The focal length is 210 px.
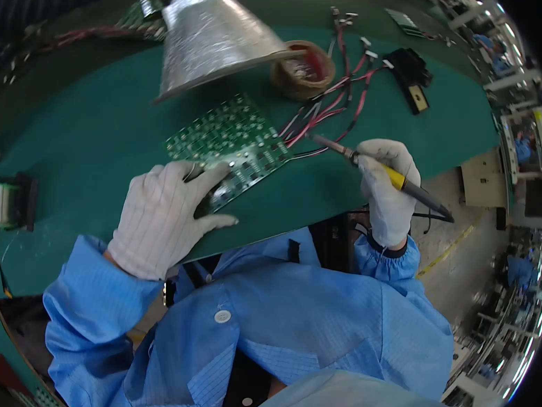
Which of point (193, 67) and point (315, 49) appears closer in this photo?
point (193, 67)

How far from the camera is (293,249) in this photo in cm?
45.6

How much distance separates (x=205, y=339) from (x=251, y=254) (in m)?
0.249

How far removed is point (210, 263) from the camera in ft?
1.378

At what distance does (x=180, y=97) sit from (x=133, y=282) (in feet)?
0.816

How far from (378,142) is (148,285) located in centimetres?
27.7

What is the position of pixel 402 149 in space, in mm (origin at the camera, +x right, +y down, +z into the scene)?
(139, -56, 186)

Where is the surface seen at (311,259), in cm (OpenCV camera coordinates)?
(9.6, 12.8, 47.6)

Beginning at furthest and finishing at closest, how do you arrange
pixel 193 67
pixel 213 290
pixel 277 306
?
1. pixel 213 290
2. pixel 277 306
3. pixel 193 67

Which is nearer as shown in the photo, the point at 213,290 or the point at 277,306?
the point at 277,306

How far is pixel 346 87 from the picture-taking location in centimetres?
31.9

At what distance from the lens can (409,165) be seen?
19.0 centimetres

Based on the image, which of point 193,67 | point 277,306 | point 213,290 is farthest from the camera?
point 213,290

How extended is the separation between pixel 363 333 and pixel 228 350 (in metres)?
0.146

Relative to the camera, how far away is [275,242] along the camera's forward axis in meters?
0.459

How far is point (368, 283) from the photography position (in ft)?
0.765

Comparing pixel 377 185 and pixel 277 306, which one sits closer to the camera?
pixel 377 185

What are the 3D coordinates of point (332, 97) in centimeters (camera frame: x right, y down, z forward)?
(10.6, -17.3, 31.2)

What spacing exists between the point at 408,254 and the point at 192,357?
1.057 ft

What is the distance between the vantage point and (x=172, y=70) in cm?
14.5

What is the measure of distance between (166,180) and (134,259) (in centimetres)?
8.6

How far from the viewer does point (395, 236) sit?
22.9 cm

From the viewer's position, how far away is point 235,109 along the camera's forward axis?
0.897ft
